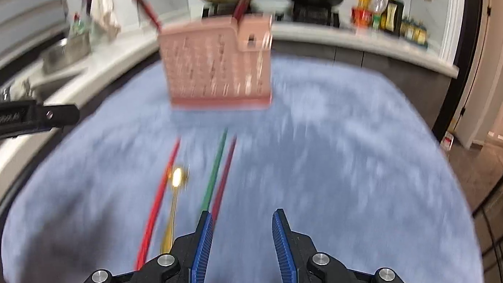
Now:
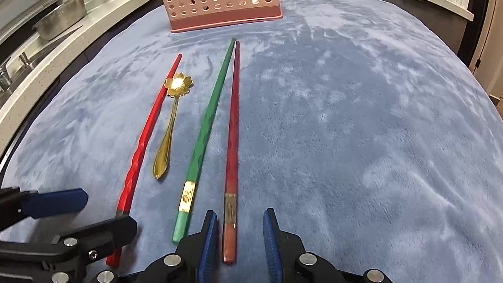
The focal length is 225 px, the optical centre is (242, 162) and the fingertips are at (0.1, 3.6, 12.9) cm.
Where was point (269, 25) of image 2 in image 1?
[259, 116]
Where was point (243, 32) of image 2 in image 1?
[235, 120]
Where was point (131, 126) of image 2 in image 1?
[137, 210]
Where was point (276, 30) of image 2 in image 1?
[264, 122]
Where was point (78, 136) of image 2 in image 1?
[89, 205]
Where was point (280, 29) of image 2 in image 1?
[268, 120]
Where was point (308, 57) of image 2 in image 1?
[288, 158]
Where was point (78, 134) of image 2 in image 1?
[89, 203]
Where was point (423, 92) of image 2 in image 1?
[383, 191]
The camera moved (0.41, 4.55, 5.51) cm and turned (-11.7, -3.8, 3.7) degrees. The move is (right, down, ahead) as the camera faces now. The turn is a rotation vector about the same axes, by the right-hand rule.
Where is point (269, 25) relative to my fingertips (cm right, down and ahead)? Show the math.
Same point in image 1: (259, 116)
Lens distortion: too large to triangulate
Estimated depth ≈ 26.4 cm
Right of the camera ≈ 3.8 cm
Down from the camera ≈ -18.6 cm
Offset = (right, down, depth) - fingertips = (3.8, -18.6, 26.4) - (0.1, 3.6, 12.9) = (3.7, -22.2, 13.5) cm
If I closed now, would that point be between the fingertips? no
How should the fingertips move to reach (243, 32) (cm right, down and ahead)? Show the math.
Same point in image 1: (235, 120)
Lens distortion: too large to triangulate
Estimated depth ≈ 26.2 cm
Right of the camera ≈ 0.1 cm
Down from the camera ≈ -17.2 cm
Offset = (right, down, depth) - fingertips = (0.1, -17.2, 26.2) - (0.1, 3.6, 12.9) = (0.0, -20.8, 13.3) cm
If I closed now, would that point be between the fingertips? no
